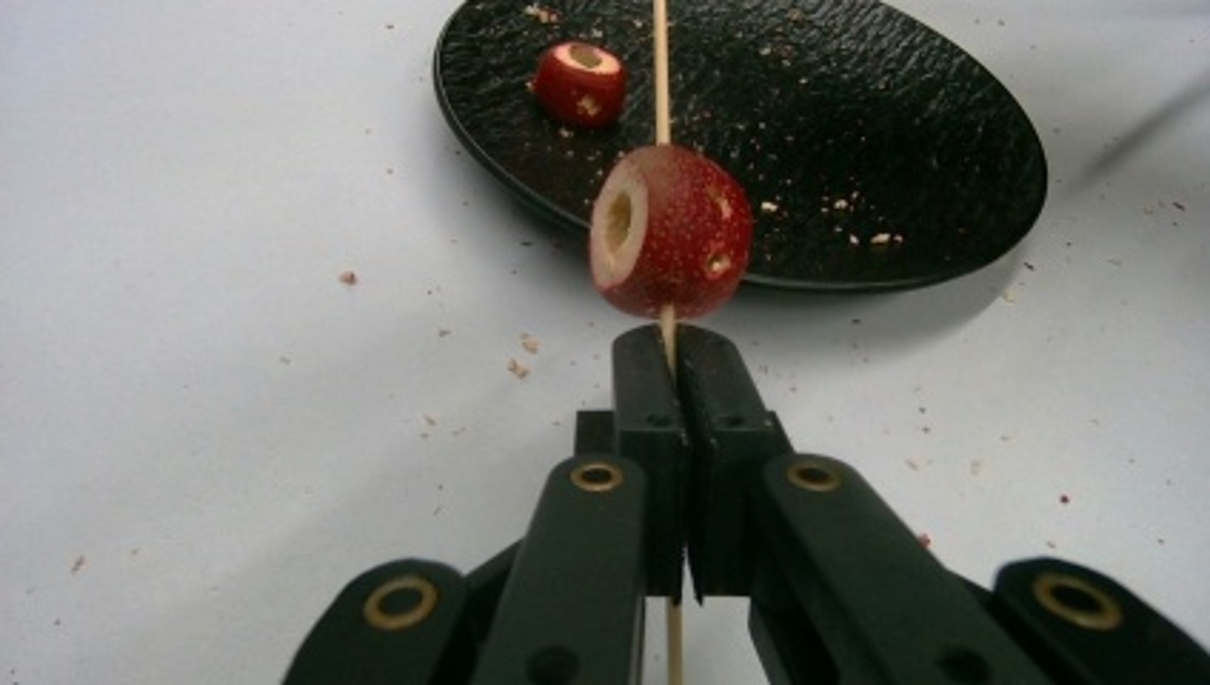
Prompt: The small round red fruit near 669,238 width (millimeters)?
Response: Probably around 24 millimeters.

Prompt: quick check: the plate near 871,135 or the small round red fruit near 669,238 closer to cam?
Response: The small round red fruit is in front.

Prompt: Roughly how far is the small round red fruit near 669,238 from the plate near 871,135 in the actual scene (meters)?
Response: 0.178 meters or so.

